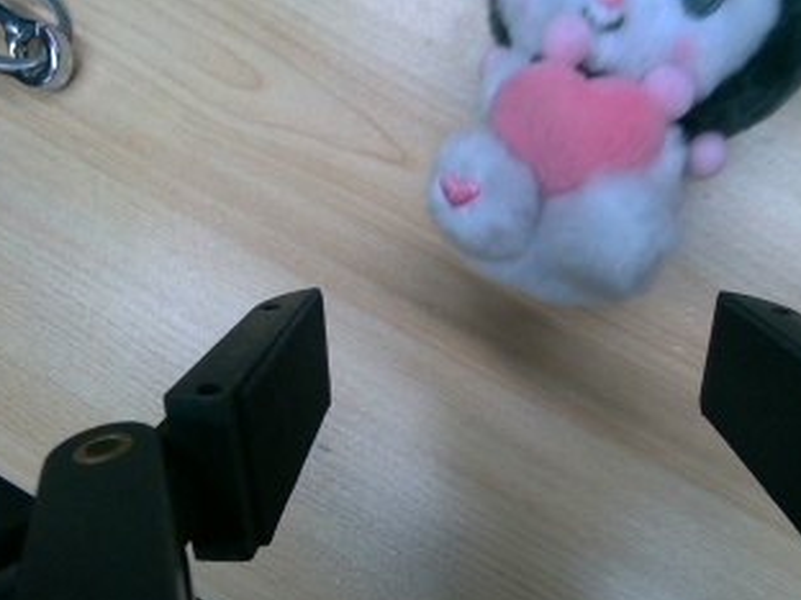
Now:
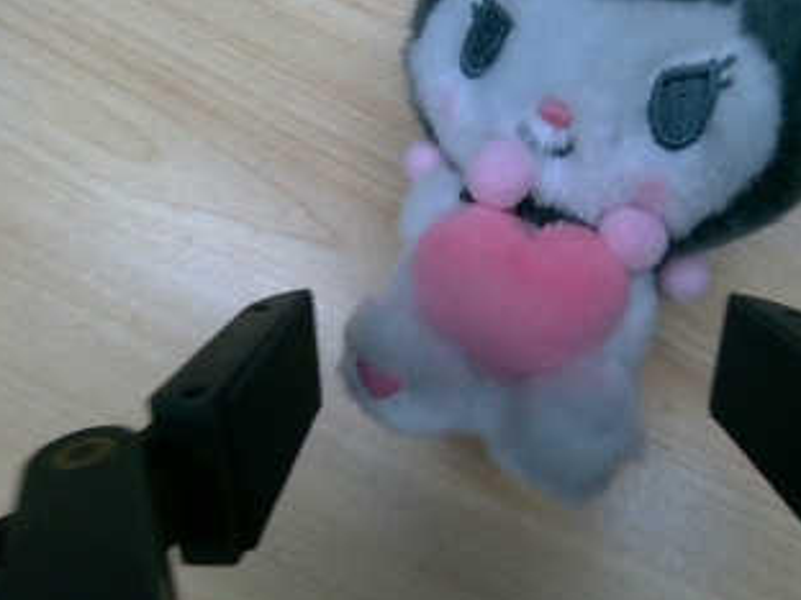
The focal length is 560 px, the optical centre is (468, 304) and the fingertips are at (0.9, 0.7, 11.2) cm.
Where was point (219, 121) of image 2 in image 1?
[318, 61]
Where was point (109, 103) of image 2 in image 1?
[229, 44]
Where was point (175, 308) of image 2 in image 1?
[257, 211]
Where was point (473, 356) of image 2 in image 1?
[538, 162]
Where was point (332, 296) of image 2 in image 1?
[396, 205]
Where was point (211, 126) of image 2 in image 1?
[311, 65]
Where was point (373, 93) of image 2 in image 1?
[448, 44]
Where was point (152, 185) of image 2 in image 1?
[253, 109]
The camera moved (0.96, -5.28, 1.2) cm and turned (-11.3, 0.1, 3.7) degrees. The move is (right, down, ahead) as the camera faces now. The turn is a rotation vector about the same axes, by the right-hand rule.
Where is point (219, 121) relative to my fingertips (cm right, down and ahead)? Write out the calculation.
In image 1: (318, 61)
Lens distortion: small
Corrected for the turn = (318, 61) rotated by (11.3, -0.1, -3.7) degrees = (279, -73)
Shift in y = -73 - 121 = -194 px
Pixels from centre = -73 - 304 = -377 px
Depth = (focal length * move down - pixels from centre * move ahead) / shift = (560 * (-5.28) - (-377) * 1.2) / (-194) = (-2956.8 - (-452.4)) / (-194) = -2504.4 / (-194) = 12.9 cm
Right of the camera = (x - centre x) * depth / focal length = (219 - 468) * 12.9 / 560 = -5.7 cm
Down from the camera = (y - centre y) * depth / focal length = (121 - 304) * 12.9 / 560 = -4.2 cm
Offset = (right, down, depth) - fingertips = (-5.7, -4.2, 12.9) - (0.9, 0.7, 11.2) = (-6.6, -4.9, 1.7) cm
Is that point where the fingertips would close? no
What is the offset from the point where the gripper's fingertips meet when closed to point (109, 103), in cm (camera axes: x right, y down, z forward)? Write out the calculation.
In image 1: (229, 44)
Lens distortion: small
Corrected for the turn = (229, 44) rotated by (11.3, -0.1, -3.7) degrees = (177, -87)
Shift in y = -87 - 103 = -190 px
Pixels from centre = -87 - 304 = -391 px
Depth = (focal length * move down - pixels from centre * move ahead) / shift = (560 * (-5.28) - (-391) * 1.2) / (-190) = (-2956.8 - (-469.2)) / (-190) = -2487.6 / (-190) = 13.1 cm
Right of the camera = (x - centre x) * depth / focal length = (109 - 468) * 13.1 / 560 = -8.4 cm
Down from the camera = (y - centre y) * depth / focal length = (103 - 304) * 13.1 / 560 = -4.7 cm
Offset = (right, down, depth) - fingertips = (-8.4, -4.7, 13.1) - (0.9, 0.7, 11.2) = (-9.3, -5.4, 1.9) cm
Is that point where the fingertips would close? no
